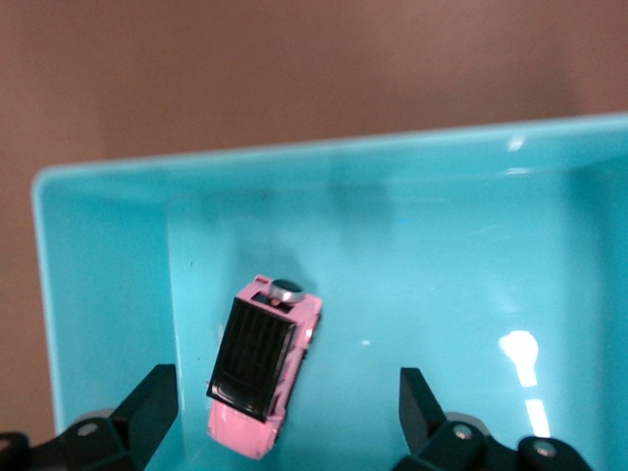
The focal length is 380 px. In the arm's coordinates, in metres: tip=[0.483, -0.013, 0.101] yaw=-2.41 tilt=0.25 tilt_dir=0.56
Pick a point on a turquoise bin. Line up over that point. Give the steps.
Turquoise bin: at (461, 252)
Where the gripper would land: (335, 313)
Error right in the picture ≈ 0.081 m
Error up in the picture ≈ 0.043 m
Picture right, in the arm's axes = (cos(yaw), sin(yaw)) = (cos(-2.41), sin(-2.41)) = (-0.744, -0.668)
Picture up, in the arm's axes = (-sin(yaw), cos(yaw)) = (0.668, -0.744)
Move = error right × picture right + error up × picture up = 0.081 × (-0.744, -0.668) + 0.043 × (0.668, -0.744) = (-0.032, -0.086) m
Goal = tip + move = (0.483, -0.013) + (-0.032, -0.086) = (0.451, -0.099) m
Distance to move = √((-0.032)² + (-0.086)²) = 0.092 m
Already lined up (within 0.02 m)? 0.092 ≥ 0.02, so no
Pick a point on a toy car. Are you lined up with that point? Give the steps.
Toy car: at (273, 318)
Where the gripper would land: (335, 313)
Error right in the picture ≈ -0.025 m
Error up in the picture ≈ 0.009 m
Picture right, in the arm's axes = (cos(yaw), sin(yaw)) = (cos(-2.41), sin(-2.41)) = (-0.744, -0.668)
Picture up, in the arm's axes = (-sin(yaw), cos(yaw)) = (0.668, -0.744)
Move = error right × picture right + error up × picture up = -0.025 × (-0.744, -0.668) + 0.009 × (0.668, -0.744) = (0.025, 0.010) m
Goal = tip + move = (0.483, -0.013) + (0.025, 0.010) = (0.508, -0.003) m
Distance to move = √(0.025² + 0.010²) = 0.027 m
Lined up (within 0.02 m)? 0.027 ≥ 0.02, so no
